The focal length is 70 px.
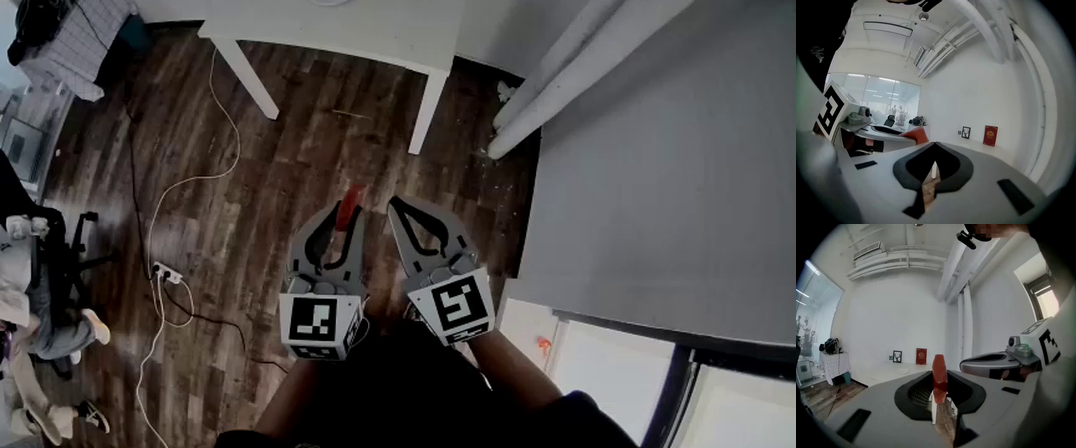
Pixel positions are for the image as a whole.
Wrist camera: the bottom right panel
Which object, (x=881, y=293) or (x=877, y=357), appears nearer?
(x=877, y=357)

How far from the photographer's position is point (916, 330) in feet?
3.678

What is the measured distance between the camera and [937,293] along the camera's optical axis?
1071mm

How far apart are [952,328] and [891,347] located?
3.842 feet

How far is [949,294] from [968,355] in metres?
1.067

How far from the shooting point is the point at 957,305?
132.1 cm

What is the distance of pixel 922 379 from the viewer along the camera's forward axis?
0.073m

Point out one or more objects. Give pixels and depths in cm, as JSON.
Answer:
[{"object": "meat", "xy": [938, 374], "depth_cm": 8.9}, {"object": "plate", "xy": [901, 371], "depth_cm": 67.3}]

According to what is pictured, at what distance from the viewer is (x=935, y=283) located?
130.1 centimetres

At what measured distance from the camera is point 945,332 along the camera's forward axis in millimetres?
1211

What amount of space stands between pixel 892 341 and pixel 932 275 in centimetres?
179.2

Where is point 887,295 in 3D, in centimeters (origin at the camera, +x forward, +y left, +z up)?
(108.7, 107.0, 89.2)

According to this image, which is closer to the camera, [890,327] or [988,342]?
[988,342]

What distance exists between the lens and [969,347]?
27.76 inches

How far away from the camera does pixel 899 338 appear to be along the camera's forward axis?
3.468 feet

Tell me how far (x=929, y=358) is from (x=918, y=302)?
1076 millimetres

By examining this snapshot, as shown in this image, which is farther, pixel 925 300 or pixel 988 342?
pixel 925 300

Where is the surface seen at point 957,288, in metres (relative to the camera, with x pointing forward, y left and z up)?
(0.847, -0.307, 0.716)
